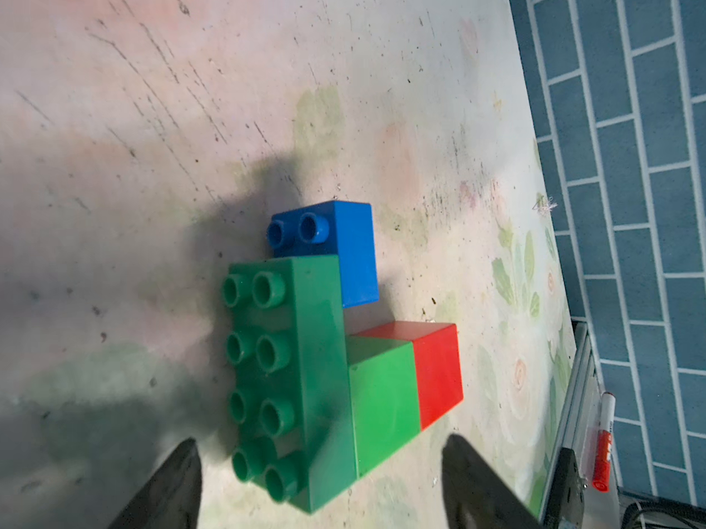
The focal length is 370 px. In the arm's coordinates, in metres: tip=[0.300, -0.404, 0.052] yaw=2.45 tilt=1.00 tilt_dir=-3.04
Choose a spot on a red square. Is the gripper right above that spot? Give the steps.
Red square: pixel (438, 369)
Spot straight below the gripper: (316, 439)
Error right in the picture ≈ 0.067 m
Error up in the picture ≈ 0.009 m
Picture right, in the arm's axes = (cos(yaw), sin(yaw)) = (cos(2.45), sin(2.45)) = (-0.770, 0.638)
Picture up, in the arm's axes = (-sin(yaw), cos(yaw)) = (-0.638, -0.770)
Move = error right × picture right + error up × picture up = 0.067 × (-0.770, 0.638) + 0.009 × (-0.638, -0.770) = (-0.057, 0.036) m
New position = tip + move = (0.300, -0.404) + (-0.057, 0.036) = (0.243, -0.368) m
Distance to move = √((-0.057)² + 0.036²) = 0.067 m
Lined up (within 0.02 m)? 0.067 ≥ 0.02, so no
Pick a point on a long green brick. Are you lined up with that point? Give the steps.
Long green brick: pixel (291, 363)
Spot straight below the gripper: (316, 439)
Error right in the picture ≈ -0.007 m
Error up in the picture ≈ 0.018 m
Picture right, in the arm's axes = (cos(yaw), sin(yaw)) = (cos(2.45), sin(2.45)) = (-0.770, 0.638)
Picture up, in the arm's axes = (-sin(yaw), cos(yaw)) = (-0.638, -0.770)
Move = error right × picture right + error up × picture up = -0.007 × (-0.770, 0.638) + 0.018 × (-0.638, -0.770) = (-0.006, -0.018) m
New position = tip + move = (0.300, -0.404) + (-0.006, -0.018) = (0.294, -0.422) m
Distance to move = √((-0.006)² + (-0.018)²) = 0.019 m
Lined up (within 0.02 m)? 0.019 < 0.02, so yes
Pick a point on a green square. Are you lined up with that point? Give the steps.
Green square: pixel (380, 392)
Spot straight below the gripper: (316, 439)
Error right in the picture ≈ 0.027 m
Error up in the picture ≈ 0.007 m
Picture right, in the arm's axes = (cos(yaw), sin(yaw)) = (cos(2.45), sin(2.45)) = (-0.770, 0.638)
Picture up, in the arm's axes = (-sin(yaw), cos(yaw)) = (-0.638, -0.770)
Move = error right × picture right + error up × picture up = 0.027 × (-0.770, 0.638) + 0.007 × (-0.638, -0.770) = (-0.025, 0.012) m
New position = tip + move = (0.300, -0.404) + (-0.025, 0.012) = (0.275, -0.392) m
Distance to move = √((-0.025)² + 0.012²) = 0.028 m
Lined up (within 0.02 m)? 0.028 ≥ 0.02, so no
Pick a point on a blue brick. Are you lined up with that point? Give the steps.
Blue brick: pixel (349, 248)
Spot straight below the gripper: (316, 439)
Error right in the picture ≈ 0.015 m
Error up in the picture ≈ 0.048 m
Picture right, in the arm's axes = (cos(yaw), sin(yaw)) = (cos(2.45), sin(2.45)) = (-0.770, 0.638)
Picture up, in the arm's axes = (-sin(yaw), cos(yaw)) = (-0.638, -0.770)
Move = error right × picture right + error up × picture up = 0.015 × (-0.770, 0.638) + 0.048 × (-0.638, -0.770) = (-0.042, -0.027) m
New position = tip + move = (0.300, -0.404) + (-0.042, -0.027) = (0.258, -0.431) m
Distance to move = √((-0.042)² + (-0.027)²) = 0.050 m
Lined up (within 0.02 m)? 0.050 ≥ 0.02, so no
